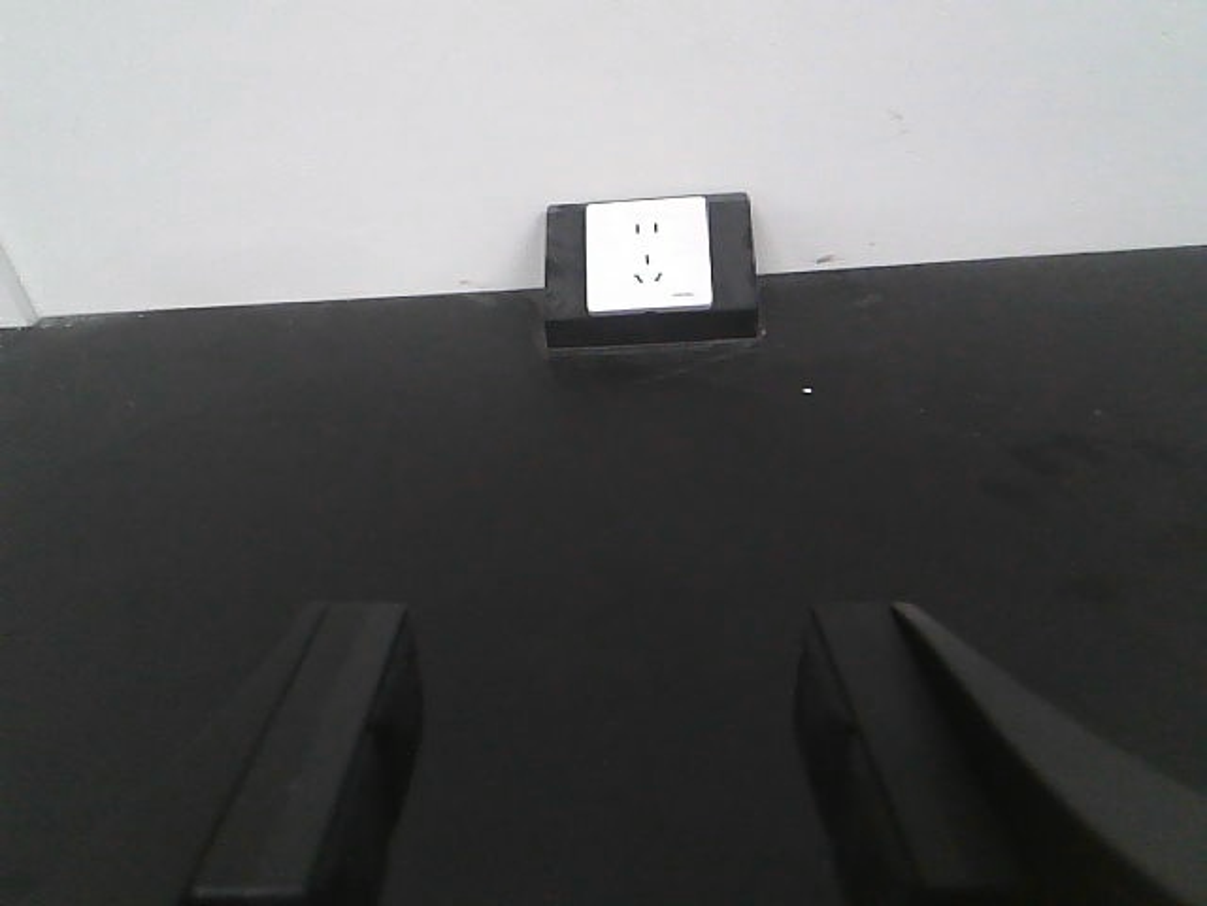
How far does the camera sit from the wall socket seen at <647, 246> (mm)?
655 mm
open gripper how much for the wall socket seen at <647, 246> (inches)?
3.4 in
